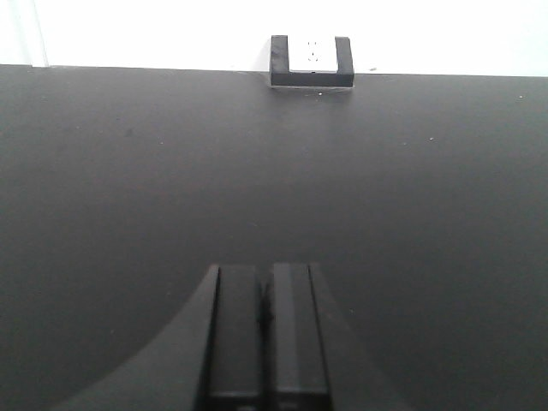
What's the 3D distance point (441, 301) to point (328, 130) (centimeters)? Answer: about 31.8 cm
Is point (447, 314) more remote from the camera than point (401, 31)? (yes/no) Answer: no
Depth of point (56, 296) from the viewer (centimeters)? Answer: about 31.3 cm
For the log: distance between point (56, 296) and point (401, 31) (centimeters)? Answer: about 72.3 cm
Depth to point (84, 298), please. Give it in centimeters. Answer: about 31.3 cm
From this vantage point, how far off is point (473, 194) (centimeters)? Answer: about 45.5 cm
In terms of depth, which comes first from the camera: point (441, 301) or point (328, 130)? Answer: point (441, 301)
